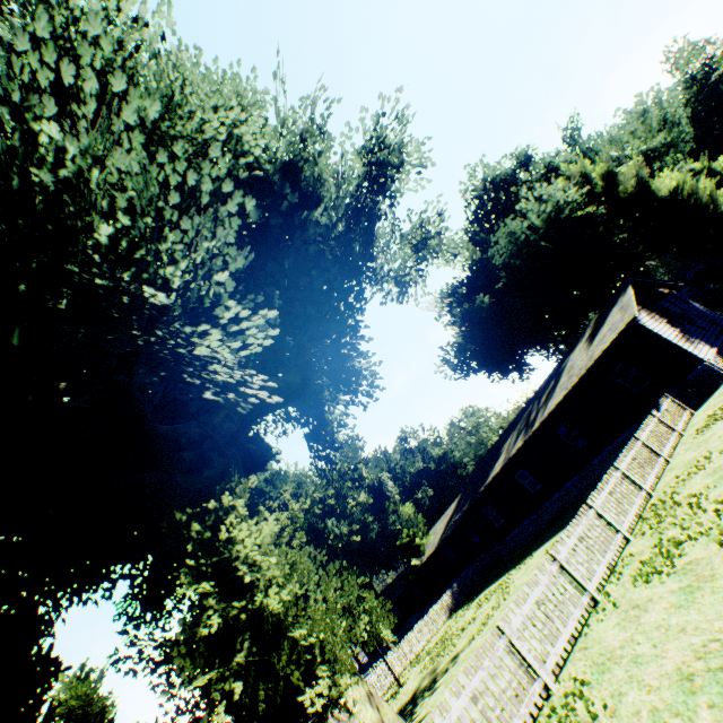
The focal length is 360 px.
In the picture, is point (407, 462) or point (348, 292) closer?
point (348, 292)

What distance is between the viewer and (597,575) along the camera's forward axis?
28.6 ft

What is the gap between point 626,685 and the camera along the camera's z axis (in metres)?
5.21

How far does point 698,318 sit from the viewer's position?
71.1 feet

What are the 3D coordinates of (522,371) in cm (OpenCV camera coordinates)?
(1829, 109, 4106)

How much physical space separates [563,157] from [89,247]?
143 ft

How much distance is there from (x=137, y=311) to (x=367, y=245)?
16.4 m

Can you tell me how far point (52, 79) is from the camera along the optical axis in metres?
9.02

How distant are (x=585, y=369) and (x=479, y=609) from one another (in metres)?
14.4

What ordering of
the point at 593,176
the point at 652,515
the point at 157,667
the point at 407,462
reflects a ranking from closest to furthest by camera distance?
the point at 157,667, the point at 652,515, the point at 593,176, the point at 407,462

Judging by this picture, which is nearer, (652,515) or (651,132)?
(652,515)

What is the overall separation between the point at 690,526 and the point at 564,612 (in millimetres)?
3198

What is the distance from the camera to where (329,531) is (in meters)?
42.1

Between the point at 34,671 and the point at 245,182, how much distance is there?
25606 mm

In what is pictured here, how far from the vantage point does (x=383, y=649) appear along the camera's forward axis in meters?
41.8

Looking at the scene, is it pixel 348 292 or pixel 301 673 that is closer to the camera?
pixel 301 673

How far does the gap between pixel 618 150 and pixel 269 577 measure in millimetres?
45328

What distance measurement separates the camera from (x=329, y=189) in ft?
75.7

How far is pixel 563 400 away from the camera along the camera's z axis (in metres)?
22.0

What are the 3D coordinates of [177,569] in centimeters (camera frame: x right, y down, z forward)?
(-409, 464, 805)

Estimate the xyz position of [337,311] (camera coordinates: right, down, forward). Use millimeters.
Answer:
(-1379, -2855, 20531)

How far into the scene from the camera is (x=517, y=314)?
34281 millimetres

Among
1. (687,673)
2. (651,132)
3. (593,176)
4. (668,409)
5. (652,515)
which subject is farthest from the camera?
(651,132)
